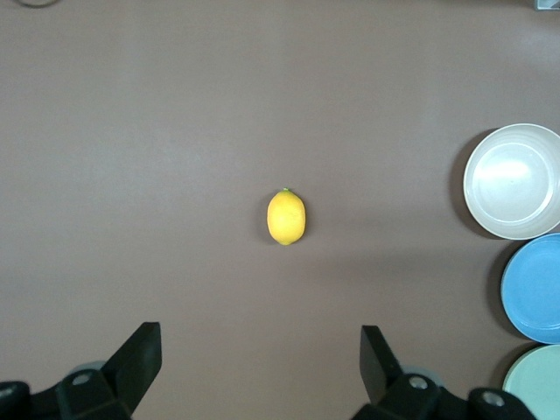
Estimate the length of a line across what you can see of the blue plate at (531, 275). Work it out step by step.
True span: about 17.2 cm
Edges: (530, 241), (530, 338)
Apparent span = 338 - 241 = 97 px
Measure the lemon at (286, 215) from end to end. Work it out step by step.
True span: about 9.3 cm
Edges: (286, 188), (286, 244)
Apparent span = 244 - 188 = 56 px
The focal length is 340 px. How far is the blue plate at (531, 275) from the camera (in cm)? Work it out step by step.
Distance = focal length * true span / apparent span = 340 * 17.2 / 97 = 60.3 cm
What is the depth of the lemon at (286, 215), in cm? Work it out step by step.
Distance = focal length * true span / apparent span = 340 * 9.3 / 56 = 56.5 cm
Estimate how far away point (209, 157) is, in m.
0.583
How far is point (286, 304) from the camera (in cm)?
60.4
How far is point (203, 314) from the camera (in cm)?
60.2
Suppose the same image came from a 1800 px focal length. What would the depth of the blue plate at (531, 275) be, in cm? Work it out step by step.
Distance = focal length * true span / apparent span = 1800 * 17.2 / 97 = 319.2 cm
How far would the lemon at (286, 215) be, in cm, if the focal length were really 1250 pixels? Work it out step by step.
Distance = focal length * true span / apparent span = 1250 * 9.3 / 56 = 207.6 cm
